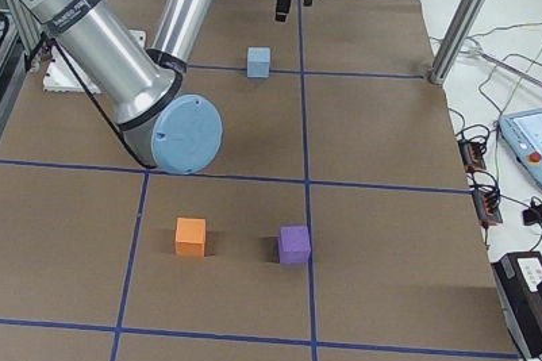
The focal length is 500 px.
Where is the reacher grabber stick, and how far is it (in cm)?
(472, 46), 168.0 cm
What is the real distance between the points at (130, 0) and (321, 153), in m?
0.851
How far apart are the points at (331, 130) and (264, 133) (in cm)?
18.0
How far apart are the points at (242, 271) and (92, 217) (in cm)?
37.4
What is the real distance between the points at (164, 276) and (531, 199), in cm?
98.8
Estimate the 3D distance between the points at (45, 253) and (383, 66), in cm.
107.3
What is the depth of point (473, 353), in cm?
98.7
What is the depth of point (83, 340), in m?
1.005
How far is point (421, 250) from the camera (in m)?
1.120
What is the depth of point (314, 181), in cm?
123.3
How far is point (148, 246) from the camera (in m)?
1.130
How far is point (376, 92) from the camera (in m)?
1.412
